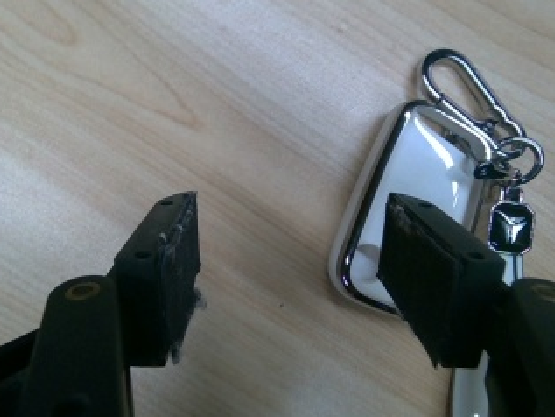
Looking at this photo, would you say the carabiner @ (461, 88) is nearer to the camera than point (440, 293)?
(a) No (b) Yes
a
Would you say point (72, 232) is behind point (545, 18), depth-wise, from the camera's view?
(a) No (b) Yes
a
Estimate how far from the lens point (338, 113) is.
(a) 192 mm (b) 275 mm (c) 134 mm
c
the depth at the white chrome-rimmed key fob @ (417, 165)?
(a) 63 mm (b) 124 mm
b
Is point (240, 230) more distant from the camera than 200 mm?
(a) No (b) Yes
a
